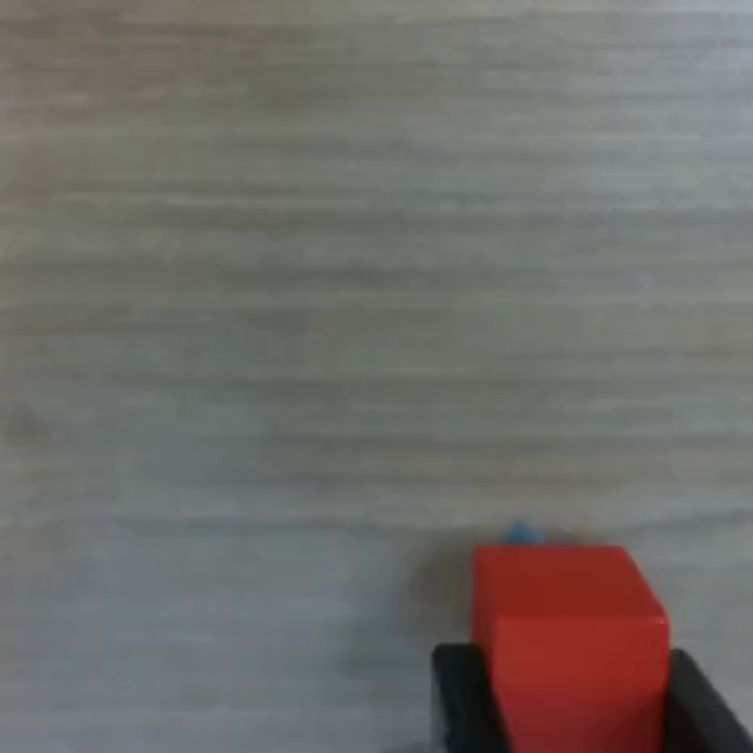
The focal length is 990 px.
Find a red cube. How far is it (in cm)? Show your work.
Position in the image: (569, 624)
Opposite edges: (483, 649), (667, 649)
Span in pixels = 667 − 483 = 184 px
True span ≈ 2.6 cm
Distance from the camera = focal length × true span ÷ span in pixels = 990 × 2.6 ÷ 184 = 14.0 cm
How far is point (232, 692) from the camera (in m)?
0.182
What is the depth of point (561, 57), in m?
0.154
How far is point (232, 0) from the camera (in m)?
0.150
